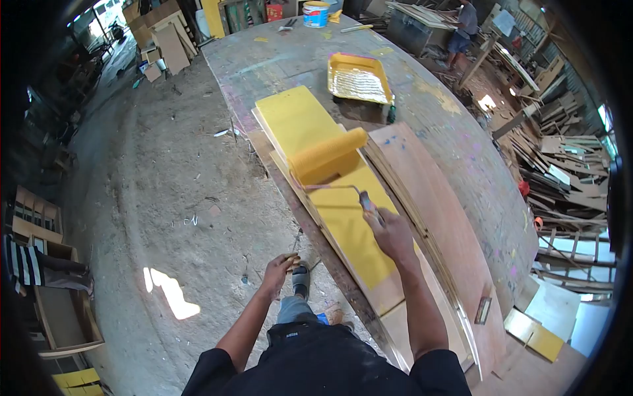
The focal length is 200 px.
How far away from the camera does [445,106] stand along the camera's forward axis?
33.37 inches

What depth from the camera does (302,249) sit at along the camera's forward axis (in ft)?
4.537

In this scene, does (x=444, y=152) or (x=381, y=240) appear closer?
(x=381, y=240)

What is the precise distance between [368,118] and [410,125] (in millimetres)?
200

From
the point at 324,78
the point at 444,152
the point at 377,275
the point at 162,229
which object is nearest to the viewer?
the point at 377,275

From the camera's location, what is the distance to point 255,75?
829mm

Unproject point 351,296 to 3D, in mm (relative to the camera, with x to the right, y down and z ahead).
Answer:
(118, 280, 584)

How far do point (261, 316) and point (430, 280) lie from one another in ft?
1.536

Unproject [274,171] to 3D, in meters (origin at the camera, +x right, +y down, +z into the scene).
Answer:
(-0.137, -0.119, 0.680)

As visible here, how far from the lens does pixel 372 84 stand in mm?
803

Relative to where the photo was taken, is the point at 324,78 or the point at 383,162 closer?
the point at 383,162

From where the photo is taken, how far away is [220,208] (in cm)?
149.7

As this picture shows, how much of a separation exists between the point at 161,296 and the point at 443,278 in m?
1.878

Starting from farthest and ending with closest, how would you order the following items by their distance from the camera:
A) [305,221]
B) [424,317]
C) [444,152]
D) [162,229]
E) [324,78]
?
[162,229] > [324,78] > [444,152] > [305,221] > [424,317]

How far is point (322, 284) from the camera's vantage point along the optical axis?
1354 millimetres

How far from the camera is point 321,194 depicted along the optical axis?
0.549 meters

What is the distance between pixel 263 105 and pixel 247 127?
154 millimetres

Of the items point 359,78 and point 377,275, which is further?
point 359,78

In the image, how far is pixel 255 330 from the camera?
41.6 centimetres

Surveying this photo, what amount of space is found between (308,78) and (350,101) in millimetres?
249

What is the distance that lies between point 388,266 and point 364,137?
36.3cm

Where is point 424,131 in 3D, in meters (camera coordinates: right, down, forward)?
(0.507, -0.345, 0.785)

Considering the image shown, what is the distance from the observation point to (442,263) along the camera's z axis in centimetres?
58.0
